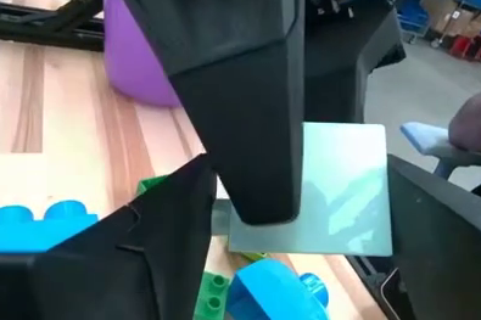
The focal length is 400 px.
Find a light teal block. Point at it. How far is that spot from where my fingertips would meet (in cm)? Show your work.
Where the fingertips would meet: at (299, 174), depth ≈ 11.0 cm
Light teal block: at (328, 194), depth ≈ 9.9 cm
Forward = object depth - fingertip depth = 9.9 - 11.0 = -1.1 cm
Right of the fingertips ≈ 0.6 cm
Down from the fingertips ≈ 0.3 cm
Distance = √(forward² + right² + down²) = √((-1.1)² + 0.6² + 0.3²) = 1.3 cm
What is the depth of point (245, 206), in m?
0.085
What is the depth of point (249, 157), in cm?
8.3
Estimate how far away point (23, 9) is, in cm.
51.8
